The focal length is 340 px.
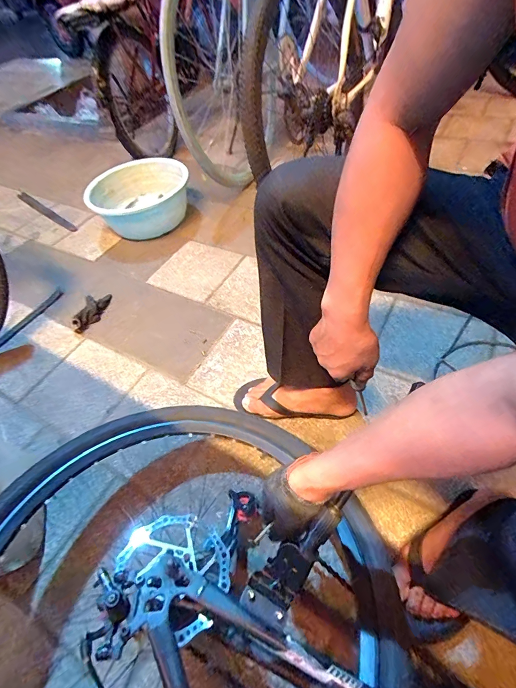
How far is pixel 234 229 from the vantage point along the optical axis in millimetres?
1232

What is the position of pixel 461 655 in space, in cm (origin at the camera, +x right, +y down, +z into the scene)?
(30.5, 46.7, 50.5)

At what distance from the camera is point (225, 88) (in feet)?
3.934

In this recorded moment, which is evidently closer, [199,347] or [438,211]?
[438,211]

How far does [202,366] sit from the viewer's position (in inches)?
35.02

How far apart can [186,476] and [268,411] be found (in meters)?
0.224

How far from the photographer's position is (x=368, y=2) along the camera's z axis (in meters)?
1.070

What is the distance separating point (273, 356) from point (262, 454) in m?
0.204

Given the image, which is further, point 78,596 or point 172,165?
point 172,165

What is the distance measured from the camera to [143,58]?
1.459m

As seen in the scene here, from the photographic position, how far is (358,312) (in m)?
0.435

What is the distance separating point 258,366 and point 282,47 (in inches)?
51.19

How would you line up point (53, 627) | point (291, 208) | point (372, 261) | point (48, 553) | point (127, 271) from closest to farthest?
1. point (372, 261)
2. point (291, 208)
3. point (53, 627)
4. point (48, 553)
5. point (127, 271)

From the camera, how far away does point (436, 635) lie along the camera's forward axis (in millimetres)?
522

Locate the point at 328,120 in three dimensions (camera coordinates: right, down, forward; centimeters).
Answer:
(20.3, -64.7, 97.7)

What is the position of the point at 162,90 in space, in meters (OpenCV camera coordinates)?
(-0.467, -1.245, 1.655)

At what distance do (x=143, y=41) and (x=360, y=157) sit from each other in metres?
1.637

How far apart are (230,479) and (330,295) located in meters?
0.455

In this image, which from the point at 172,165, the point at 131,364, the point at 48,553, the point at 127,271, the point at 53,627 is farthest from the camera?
the point at 172,165

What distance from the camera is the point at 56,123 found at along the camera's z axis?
184.5cm

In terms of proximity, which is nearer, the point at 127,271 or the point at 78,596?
the point at 78,596

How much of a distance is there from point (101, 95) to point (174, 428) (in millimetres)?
1238

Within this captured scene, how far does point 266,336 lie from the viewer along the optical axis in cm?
64.8
